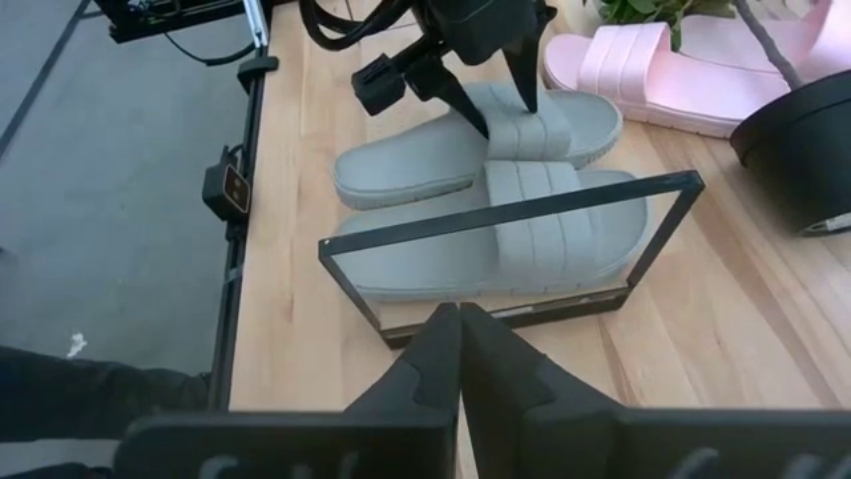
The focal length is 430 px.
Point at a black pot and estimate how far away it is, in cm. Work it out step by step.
Pixel: (790, 140)
Edge pixels: (790, 93), (790, 226)
Span in pixels = 226 - 93 = 133 px
True span ≈ 10.9 cm
Distance = focal length · true span / span in pixels = 430 · 10.9 / 133 = 35.2 cm
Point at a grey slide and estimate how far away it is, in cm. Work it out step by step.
Pixel: (418, 165)
Edge pixels: (335, 165), (615, 107)
Span in pixels = √((615 - 335)² + (165 - 107)²) = 286 px
True span ≈ 26.7 cm
Distance = focal length · true span / span in pixels = 430 · 26.7 / 286 = 40.1 cm
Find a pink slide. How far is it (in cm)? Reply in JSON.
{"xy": [672, 91], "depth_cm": 45.4}
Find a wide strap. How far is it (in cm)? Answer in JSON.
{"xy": [625, 47], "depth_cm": 46.0}
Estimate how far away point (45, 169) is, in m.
2.054
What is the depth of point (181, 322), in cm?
148.1
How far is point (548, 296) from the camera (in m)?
0.340
